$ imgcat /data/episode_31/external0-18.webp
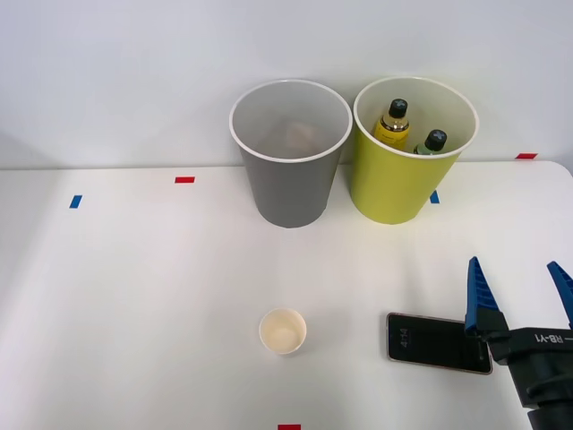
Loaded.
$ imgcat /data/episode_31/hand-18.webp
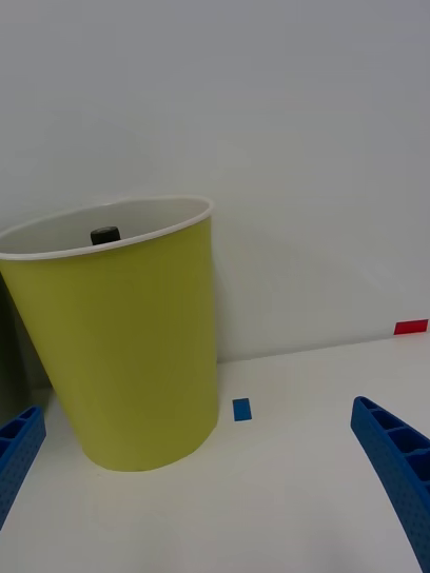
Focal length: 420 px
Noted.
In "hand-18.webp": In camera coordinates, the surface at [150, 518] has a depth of 34.1 centimetres.
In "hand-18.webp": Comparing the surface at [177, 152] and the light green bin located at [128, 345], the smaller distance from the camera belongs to the light green bin located at [128, 345].
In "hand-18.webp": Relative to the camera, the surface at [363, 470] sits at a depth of 36.4 centimetres.
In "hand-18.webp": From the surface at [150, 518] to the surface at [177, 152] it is 35.7 centimetres.
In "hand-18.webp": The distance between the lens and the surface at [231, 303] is 52.6 centimetres.
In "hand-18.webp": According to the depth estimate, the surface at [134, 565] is 30.4 centimetres from the camera.
